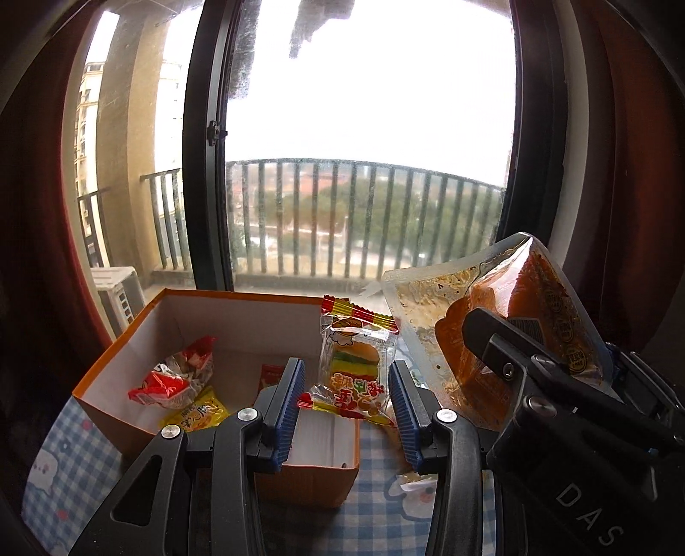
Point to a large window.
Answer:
(368, 141)

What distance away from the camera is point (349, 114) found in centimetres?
47.5

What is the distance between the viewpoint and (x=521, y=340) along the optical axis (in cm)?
7.5

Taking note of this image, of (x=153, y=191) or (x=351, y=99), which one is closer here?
(x=351, y=99)

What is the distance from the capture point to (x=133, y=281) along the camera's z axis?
118.0 centimetres

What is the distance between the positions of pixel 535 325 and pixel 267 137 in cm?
61.2

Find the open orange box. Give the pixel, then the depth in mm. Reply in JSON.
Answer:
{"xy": [129, 347], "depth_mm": 242}

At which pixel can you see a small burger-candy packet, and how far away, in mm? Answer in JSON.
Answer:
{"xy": [355, 368], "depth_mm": 116}

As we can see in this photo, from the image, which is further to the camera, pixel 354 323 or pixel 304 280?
pixel 304 280

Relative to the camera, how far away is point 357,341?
12.5cm

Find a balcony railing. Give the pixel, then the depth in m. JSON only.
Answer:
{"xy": [364, 223], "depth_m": 0.608}

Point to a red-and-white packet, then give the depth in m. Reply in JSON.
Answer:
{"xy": [176, 377], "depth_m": 0.250}

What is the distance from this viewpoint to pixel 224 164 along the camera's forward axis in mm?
517

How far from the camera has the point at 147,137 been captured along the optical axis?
4.761 ft

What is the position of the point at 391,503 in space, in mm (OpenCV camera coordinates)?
(47, 215, 212)

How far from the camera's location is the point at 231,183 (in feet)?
1.803

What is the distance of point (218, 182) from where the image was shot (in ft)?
1.726

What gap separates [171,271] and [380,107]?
7.664ft

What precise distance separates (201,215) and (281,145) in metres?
0.242

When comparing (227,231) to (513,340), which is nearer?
(513,340)

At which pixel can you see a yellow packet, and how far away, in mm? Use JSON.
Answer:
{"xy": [197, 415], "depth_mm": 251}

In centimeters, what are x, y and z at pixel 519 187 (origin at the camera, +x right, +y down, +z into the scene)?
(42.3, -27.0, 49.9)

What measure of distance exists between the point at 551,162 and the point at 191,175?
82.8cm
